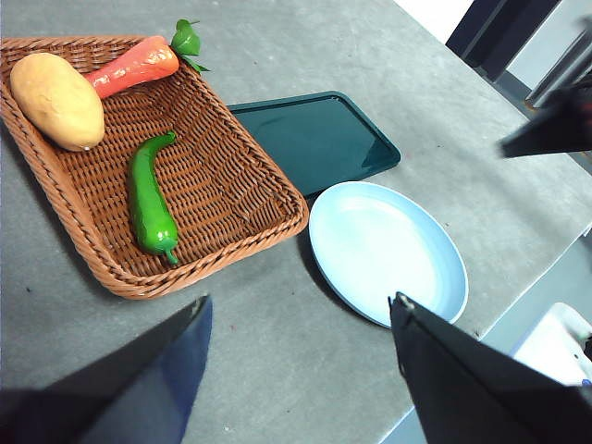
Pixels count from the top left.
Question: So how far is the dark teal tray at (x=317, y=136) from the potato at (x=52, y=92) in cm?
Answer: 32.6 cm.

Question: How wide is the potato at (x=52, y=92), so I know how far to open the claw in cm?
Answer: 5.8 cm.

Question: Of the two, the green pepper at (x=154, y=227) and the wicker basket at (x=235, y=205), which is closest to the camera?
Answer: The green pepper.

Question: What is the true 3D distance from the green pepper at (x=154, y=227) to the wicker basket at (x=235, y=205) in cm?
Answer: 10.2 cm.

